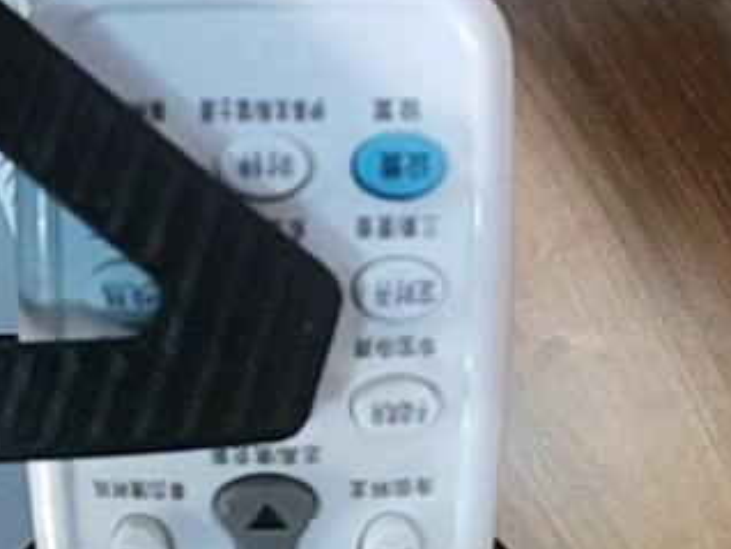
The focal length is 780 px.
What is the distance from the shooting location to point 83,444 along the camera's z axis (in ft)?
0.197

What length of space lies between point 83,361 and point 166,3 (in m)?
0.034

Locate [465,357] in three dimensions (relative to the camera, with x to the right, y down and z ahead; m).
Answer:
(0.010, 0.008, 0.075)

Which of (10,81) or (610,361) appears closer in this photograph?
(10,81)

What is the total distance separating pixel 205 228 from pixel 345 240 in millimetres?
15

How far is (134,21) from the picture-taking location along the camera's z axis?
0.068 m

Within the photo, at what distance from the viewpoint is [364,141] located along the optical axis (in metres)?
0.071

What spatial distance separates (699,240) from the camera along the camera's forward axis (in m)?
0.203

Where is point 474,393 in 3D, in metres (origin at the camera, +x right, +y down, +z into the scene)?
(0.011, 0.012, 0.075)

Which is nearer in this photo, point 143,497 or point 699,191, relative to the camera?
point 143,497

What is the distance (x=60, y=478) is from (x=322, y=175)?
3.9cm

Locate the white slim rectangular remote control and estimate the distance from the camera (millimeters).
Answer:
[451,348], 74 millimeters

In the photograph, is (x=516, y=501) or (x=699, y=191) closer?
(x=699, y=191)

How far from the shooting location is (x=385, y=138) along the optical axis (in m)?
0.071

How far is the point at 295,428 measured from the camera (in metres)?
0.067

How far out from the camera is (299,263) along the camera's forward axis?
0.065 metres

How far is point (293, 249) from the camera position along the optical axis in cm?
6.5
